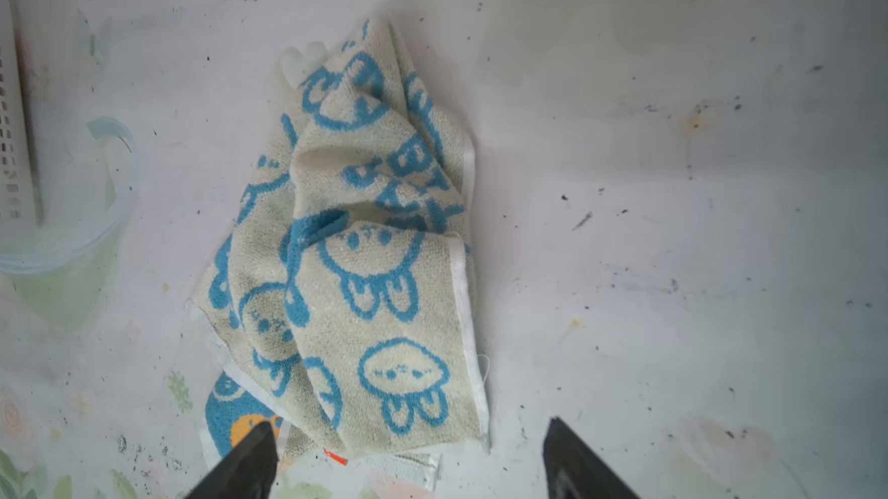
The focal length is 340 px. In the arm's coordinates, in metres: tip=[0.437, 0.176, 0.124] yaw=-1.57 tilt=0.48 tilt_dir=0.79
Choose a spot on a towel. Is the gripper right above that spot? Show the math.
Towel: at (336, 290)
Where the gripper would land: (458, 339)
Error right in the image ≈ -0.057 m
Error up in the image ≈ 0.021 m
Image right, in the arm's axes = (cos(yaw), sin(yaw)) = (cos(-1.57), sin(-1.57)) = (0.001, -1.000)
Image up, in the arm's axes = (-sin(yaw), cos(yaw)) = (1.000, 0.001)
Move = error right × image right + error up × image up = -0.057 × (0.001, -1.000) + 0.021 × (1.000, 0.001) = (0.021, 0.057) m
Target = tip + move = (0.437, 0.176) + (0.021, 0.057) = (0.458, 0.233) m
Length of the move = √(0.021² + 0.057²) = 0.061 m
Lined up (within 0.02 m)? 0.061 ≥ 0.02, so no
